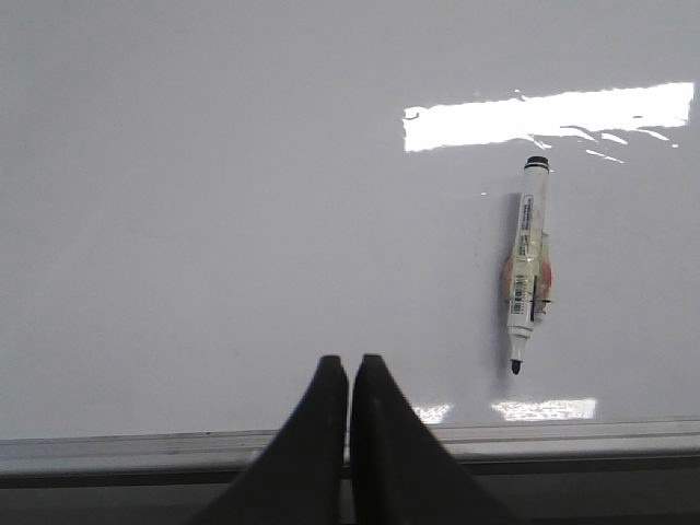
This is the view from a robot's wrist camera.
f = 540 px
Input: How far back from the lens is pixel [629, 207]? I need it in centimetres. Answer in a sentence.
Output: Pixel [629, 207] sits about 36.1 cm away.
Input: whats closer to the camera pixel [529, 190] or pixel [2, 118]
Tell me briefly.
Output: pixel [529, 190]
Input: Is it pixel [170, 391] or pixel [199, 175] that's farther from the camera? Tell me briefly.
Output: Pixel [199, 175], I'd say.
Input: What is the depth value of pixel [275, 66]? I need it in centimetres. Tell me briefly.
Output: 40.3 cm.
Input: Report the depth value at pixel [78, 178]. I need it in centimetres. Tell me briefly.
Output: Looks like 37.3 cm.
